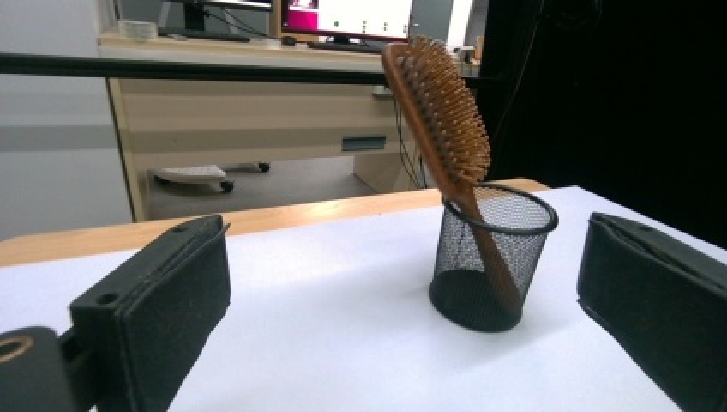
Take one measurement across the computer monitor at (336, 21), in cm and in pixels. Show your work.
Actual size ≈ 59.4 cm
Opposite edges: (282, 21), (408, 21)
Apparent size = 408 - 282 = 126 px
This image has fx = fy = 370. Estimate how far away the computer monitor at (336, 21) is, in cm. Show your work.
Distance from the camera = focal length × actual size / apparent size = 370 × 59.4 / 126 = 174.4 cm
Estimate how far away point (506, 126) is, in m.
1.447
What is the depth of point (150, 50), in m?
1.093
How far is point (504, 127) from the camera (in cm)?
144.8
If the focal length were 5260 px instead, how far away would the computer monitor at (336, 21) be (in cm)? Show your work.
Distance from the camera = focal length × actual size / apparent size = 5260 × 59.4 / 126 = 2479.7 cm
